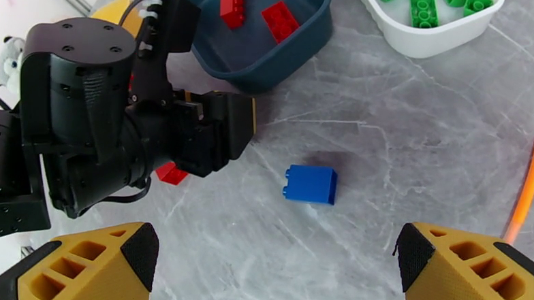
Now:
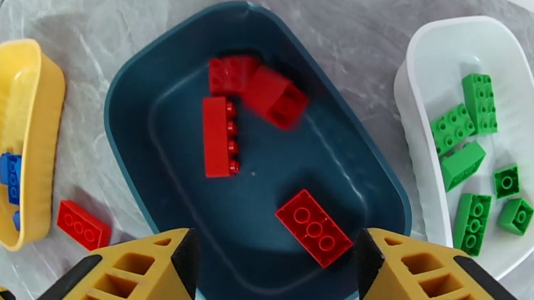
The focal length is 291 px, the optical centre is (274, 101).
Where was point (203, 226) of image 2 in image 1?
[220, 57]
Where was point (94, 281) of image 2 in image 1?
on the gripper
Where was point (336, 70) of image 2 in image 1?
out of view
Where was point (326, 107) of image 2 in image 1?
out of view
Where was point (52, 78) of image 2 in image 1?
[135, 14]
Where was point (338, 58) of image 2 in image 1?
out of view
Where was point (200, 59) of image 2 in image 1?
out of view
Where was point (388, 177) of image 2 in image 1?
out of view
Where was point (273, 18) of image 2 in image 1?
out of view
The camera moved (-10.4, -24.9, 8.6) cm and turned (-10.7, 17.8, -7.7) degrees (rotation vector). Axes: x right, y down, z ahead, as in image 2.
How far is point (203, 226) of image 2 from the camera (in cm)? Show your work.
In image 1: (220, 57)
Lens distortion: too large to triangulate
Depth ≈ 23.2 cm
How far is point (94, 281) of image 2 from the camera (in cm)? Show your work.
In image 1: it moves with the camera, so can't triangulate
Depth ≈ 4.9 cm
